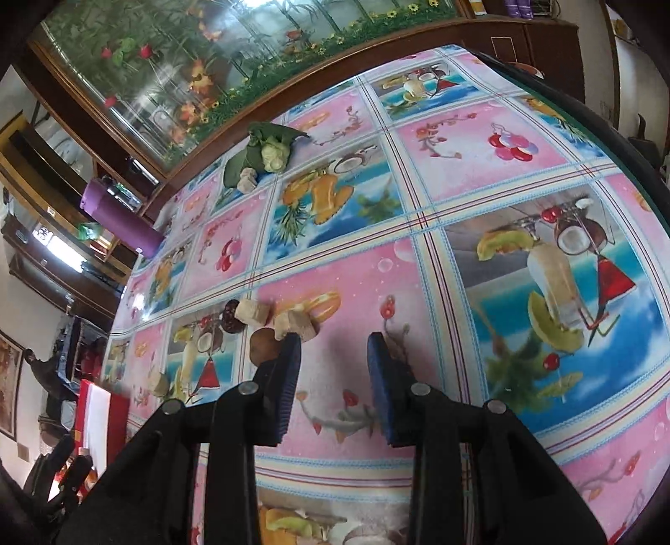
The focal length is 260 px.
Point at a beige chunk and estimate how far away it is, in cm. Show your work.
Pixel: (292, 320)
Edges: (274, 323), (313, 327)
Size in the image = √((313 - 274)² + (327 - 323)²) = 39 px
Actual size ≈ 2.4 cm
Depth = focal length · actual size / size in the image = 260 · 2.4 / 39 = 16.0 cm
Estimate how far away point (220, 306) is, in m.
0.221
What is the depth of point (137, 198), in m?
1.261
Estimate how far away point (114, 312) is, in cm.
270.3
